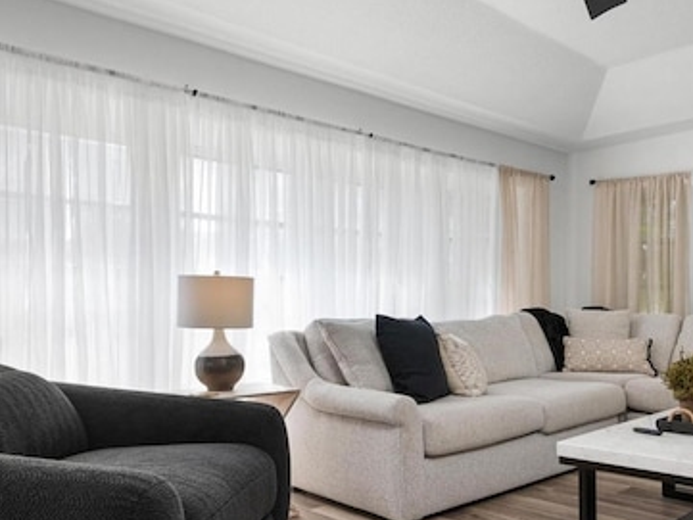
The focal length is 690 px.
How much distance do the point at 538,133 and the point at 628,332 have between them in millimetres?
1798

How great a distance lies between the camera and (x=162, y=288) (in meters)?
3.78

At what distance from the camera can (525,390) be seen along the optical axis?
13.4 ft

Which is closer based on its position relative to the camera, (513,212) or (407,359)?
(407,359)

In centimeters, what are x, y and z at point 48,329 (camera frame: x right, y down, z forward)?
(-135, 33, 340)

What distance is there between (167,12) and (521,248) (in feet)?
11.1

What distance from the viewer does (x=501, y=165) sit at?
225 inches

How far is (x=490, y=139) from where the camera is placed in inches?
223

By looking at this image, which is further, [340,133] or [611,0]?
[340,133]

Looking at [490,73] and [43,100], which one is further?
[490,73]

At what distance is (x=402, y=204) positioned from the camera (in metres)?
4.98

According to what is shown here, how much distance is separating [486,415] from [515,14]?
2.41 meters

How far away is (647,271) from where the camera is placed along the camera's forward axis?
564 cm

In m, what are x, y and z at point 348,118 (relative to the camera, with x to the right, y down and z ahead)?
(0.03, -0.93, 4.70)

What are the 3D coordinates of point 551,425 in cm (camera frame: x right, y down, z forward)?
(117, 95, 380)

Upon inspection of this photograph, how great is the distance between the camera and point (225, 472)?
6.95ft

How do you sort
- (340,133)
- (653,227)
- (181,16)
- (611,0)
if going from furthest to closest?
(653,227) → (340,133) → (181,16) → (611,0)

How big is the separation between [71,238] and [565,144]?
4.23m

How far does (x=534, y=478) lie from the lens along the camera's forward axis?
12.2ft

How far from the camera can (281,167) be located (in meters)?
4.32

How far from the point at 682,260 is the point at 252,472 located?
14.6ft

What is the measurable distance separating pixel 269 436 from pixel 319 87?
267 centimetres

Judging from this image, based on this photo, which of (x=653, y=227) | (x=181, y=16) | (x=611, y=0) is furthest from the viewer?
(x=653, y=227)
